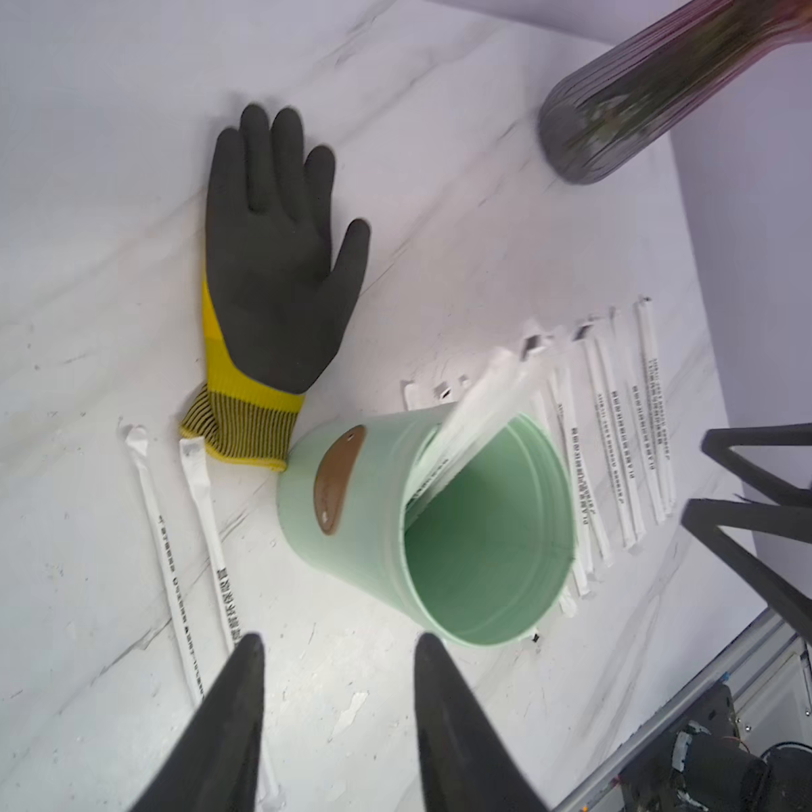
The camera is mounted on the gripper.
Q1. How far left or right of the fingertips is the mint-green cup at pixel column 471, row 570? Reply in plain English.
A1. To line the gripper up with the mint-green cup at pixel column 471, row 570, it needs to move 7.4cm to the right.

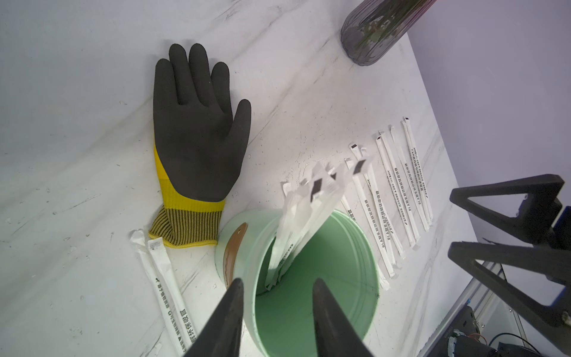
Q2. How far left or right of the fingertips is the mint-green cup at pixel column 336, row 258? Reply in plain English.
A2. To line the gripper up with the mint-green cup at pixel column 336, row 258, it needs to move 5.7cm to the right.

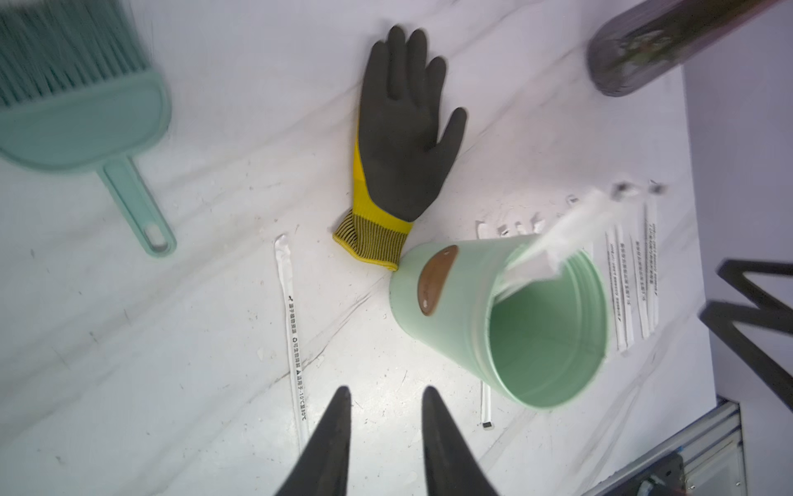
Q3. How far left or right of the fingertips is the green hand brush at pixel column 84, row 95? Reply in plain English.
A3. To line the gripper up with the green hand brush at pixel column 84, row 95, it needs to move 23.3cm to the left.

